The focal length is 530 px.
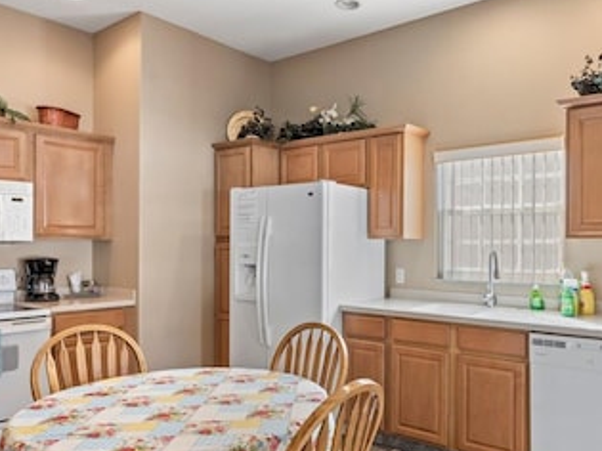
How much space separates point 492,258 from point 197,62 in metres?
2.86

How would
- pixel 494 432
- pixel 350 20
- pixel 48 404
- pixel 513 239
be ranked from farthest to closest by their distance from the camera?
pixel 350 20 > pixel 513 239 > pixel 494 432 > pixel 48 404

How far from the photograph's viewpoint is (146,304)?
13.7 feet

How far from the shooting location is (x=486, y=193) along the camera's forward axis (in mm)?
3672

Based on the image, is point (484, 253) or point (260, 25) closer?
point (484, 253)

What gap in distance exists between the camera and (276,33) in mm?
4498

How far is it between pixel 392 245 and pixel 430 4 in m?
1.81

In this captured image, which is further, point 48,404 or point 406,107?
point 406,107

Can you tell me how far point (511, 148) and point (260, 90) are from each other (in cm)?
251

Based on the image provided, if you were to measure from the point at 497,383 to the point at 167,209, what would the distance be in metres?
2.78

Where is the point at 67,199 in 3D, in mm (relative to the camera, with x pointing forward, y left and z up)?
(4243, 1701, 185)

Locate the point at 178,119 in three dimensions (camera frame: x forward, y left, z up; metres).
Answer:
(4.45, 0.94, 0.84)

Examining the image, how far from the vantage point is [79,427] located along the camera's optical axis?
1.73 m

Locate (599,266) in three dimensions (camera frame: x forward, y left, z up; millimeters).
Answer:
(3079, -1846, -253)

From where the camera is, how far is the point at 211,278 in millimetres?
4616

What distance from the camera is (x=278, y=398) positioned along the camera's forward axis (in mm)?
1980

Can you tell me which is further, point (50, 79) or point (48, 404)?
point (50, 79)

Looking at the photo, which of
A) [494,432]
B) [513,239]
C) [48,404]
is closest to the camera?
[48,404]

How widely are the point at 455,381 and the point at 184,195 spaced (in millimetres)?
2591

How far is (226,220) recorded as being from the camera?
455cm

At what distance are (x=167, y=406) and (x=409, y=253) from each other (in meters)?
2.54

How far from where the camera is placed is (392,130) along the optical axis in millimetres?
3837

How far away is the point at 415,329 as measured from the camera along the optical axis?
3322 millimetres
